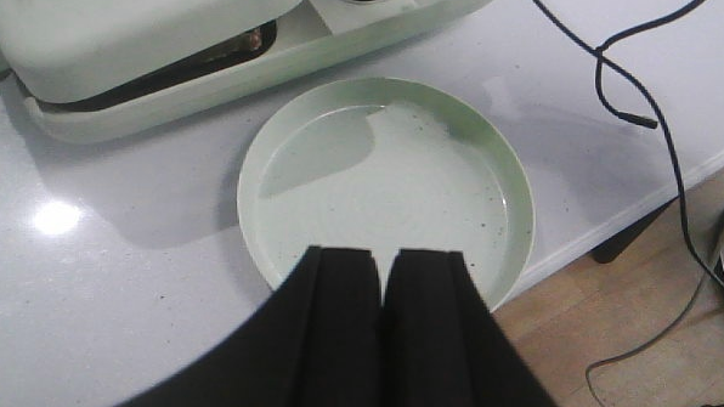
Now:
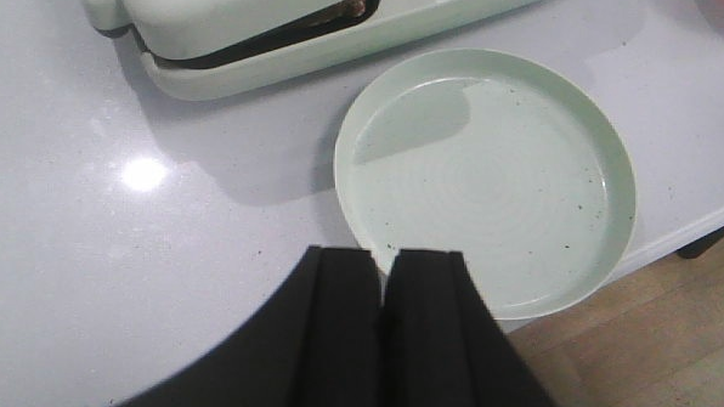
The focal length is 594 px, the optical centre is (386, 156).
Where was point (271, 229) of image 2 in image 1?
[174, 271]
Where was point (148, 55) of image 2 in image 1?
[31, 100]
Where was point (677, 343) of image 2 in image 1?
[600, 345]
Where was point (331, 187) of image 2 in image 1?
[234, 224]
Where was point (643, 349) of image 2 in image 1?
[569, 354]
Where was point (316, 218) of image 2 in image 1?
[221, 256]
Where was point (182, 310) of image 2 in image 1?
[79, 365]
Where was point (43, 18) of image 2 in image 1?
out of view
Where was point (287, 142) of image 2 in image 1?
[189, 180]
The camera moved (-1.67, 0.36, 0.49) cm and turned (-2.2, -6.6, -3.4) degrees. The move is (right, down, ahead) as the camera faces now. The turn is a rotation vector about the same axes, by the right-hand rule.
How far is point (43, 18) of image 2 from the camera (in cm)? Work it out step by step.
Match in image 1: out of view, so can't triangulate
Depth ≈ 41.6 cm
